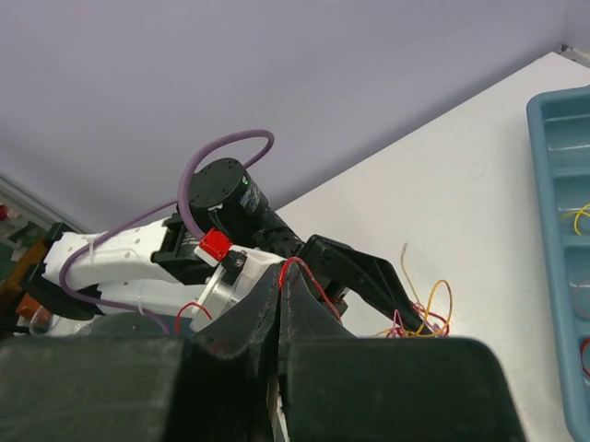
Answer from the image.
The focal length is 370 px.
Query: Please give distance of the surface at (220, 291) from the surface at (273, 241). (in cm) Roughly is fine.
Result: About 10 centimeters.
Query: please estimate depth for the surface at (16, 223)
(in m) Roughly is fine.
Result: 1.84 meters from the camera.
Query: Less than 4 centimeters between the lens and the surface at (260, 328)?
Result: No
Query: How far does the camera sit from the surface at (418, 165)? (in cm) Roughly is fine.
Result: Roughly 71 centimeters from the viewpoint.
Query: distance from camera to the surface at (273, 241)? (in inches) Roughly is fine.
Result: Somewhere near 13 inches.
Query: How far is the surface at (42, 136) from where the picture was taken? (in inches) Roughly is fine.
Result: It's roughly 22 inches from the lens.
